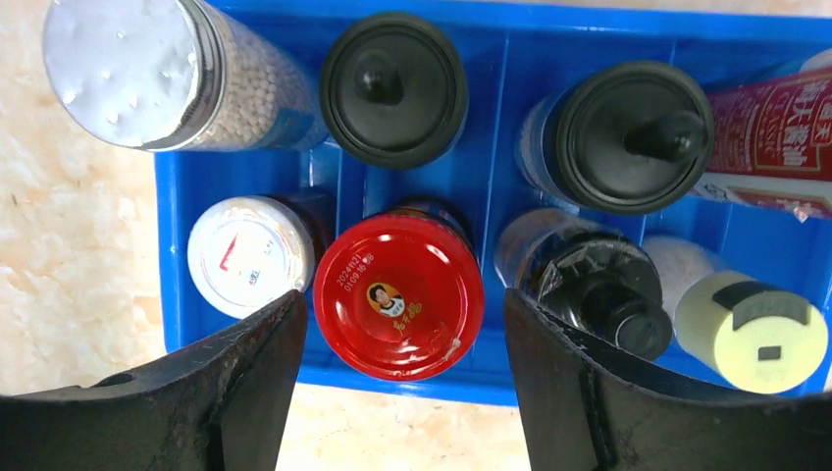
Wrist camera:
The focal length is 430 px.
Along the gripper's pointing direction, the silver-capped brown jar near (169, 78) lies ahead of the fingertips by 0.048 m.
Straight-line range from the fingertips to the red-capped jar near (399, 293): 0.009 m.
Measured from the fingertips, the tray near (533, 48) is 0.151 m away.
The side of the gripper that the silver-capped brown jar near (169, 78) is on is the left.
